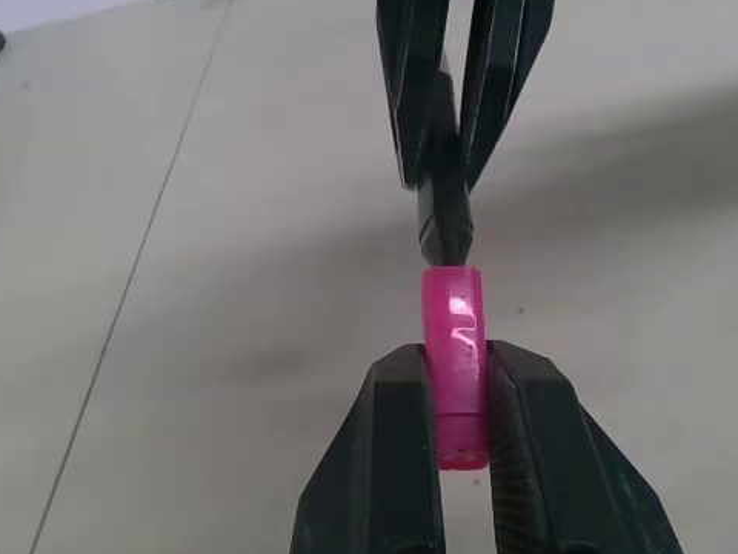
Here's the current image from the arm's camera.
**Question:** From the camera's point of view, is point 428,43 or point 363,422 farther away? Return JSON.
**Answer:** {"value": "point 428,43"}

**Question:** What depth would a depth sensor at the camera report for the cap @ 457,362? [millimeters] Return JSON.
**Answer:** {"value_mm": 92}

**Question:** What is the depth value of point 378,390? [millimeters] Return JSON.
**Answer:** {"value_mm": 79}

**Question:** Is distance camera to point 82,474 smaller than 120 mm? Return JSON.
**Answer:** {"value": false}

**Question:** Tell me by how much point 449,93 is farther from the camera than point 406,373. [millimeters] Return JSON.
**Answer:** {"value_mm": 42}

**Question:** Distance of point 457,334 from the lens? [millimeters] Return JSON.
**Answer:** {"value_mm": 95}

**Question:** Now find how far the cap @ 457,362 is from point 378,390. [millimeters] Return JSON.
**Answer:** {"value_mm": 19}

